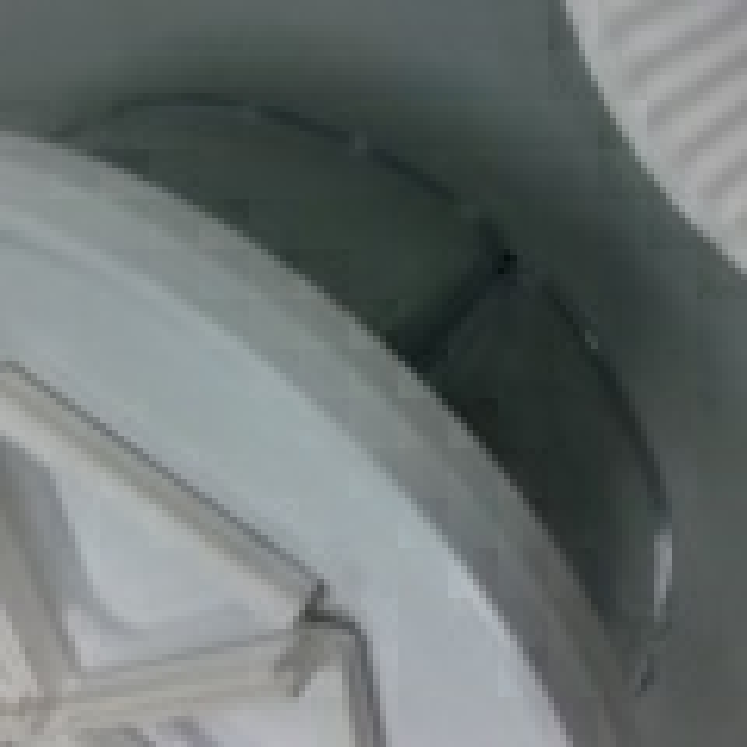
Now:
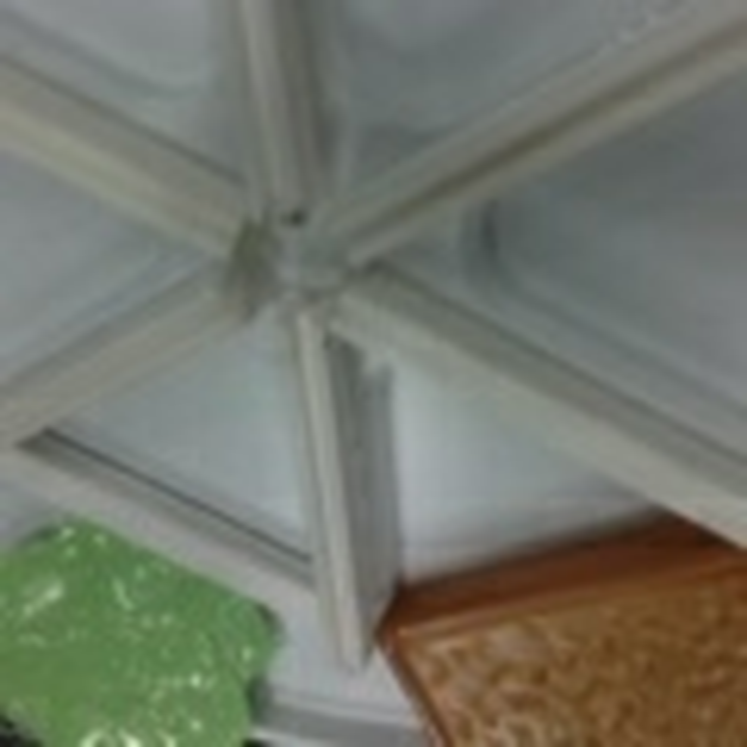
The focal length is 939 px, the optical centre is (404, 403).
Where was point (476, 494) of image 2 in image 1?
out of view
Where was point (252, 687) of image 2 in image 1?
out of view
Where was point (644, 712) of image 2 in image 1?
out of view
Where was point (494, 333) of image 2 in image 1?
out of view
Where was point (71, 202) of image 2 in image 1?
out of view
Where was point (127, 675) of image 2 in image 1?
out of view
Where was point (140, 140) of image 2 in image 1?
out of view
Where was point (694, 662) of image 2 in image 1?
out of view
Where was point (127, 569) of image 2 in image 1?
out of view
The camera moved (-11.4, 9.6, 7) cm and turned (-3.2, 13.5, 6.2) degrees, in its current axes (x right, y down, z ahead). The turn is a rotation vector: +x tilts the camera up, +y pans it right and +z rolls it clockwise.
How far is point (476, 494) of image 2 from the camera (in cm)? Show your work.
Match in image 1: out of view, so can't triangulate
Depth by eye ≈ 18.1 cm
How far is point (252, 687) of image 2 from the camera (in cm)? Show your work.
Match in image 1: out of view, so can't triangulate
Depth by eye ≈ 22.4 cm
